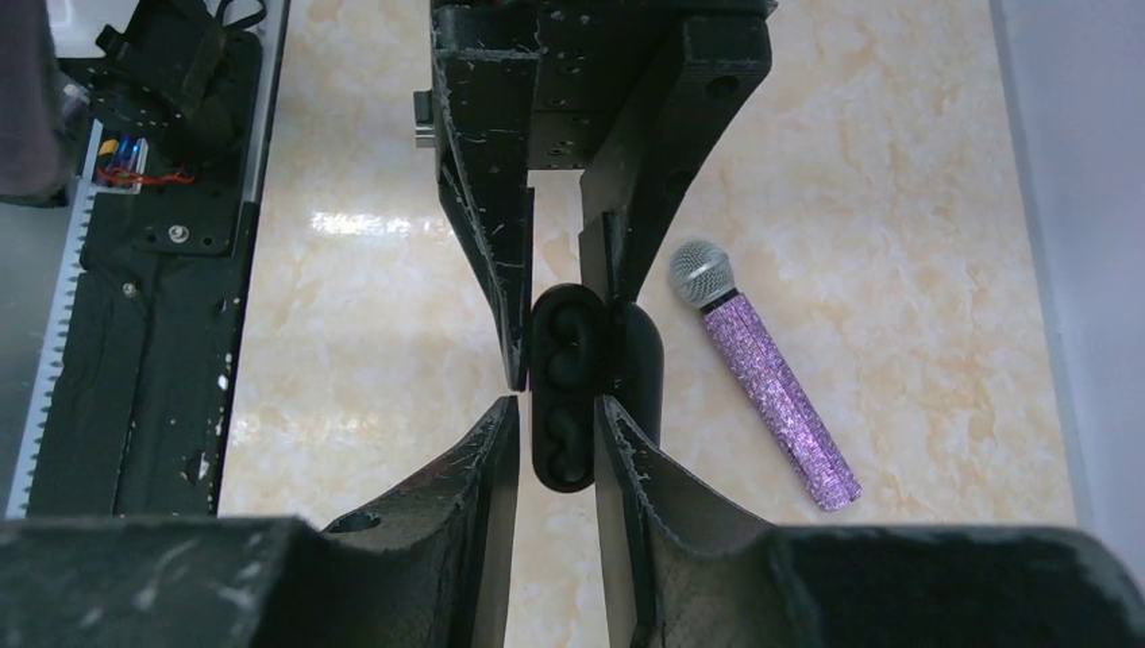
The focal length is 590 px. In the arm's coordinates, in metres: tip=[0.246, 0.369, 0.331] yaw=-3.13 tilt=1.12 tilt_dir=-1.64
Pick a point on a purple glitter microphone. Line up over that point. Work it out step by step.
Purple glitter microphone: pixel (701, 269)
Spot straight below the gripper: (543, 417)
Offset right in the image ≈ 0.152 m
Offset up in the image ≈ 0.137 m
Image right, in the arm's axes = (cos(yaw), sin(yaw)) = (cos(-3.13), sin(-3.13)) = (-1.000, -0.012)
Image up, in the arm's axes = (-sin(yaw), cos(yaw)) = (0.012, -1.000)
Move = offset right × image right + offset up × image up = 0.152 × (-1.000, -0.012) + 0.137 × (0.012, -1.000) = (-0.150, -0.139) m
New position = tip + move = (0.246, 0.369) + (-0.150, -0.139) = (0.096, 0.230) m
Length of the move = √((-0.150)² + (-0.139)²) = 0.205 m
Lined up to begin with (within 0.02 m)? 0.205 ≥ 0.02, so no
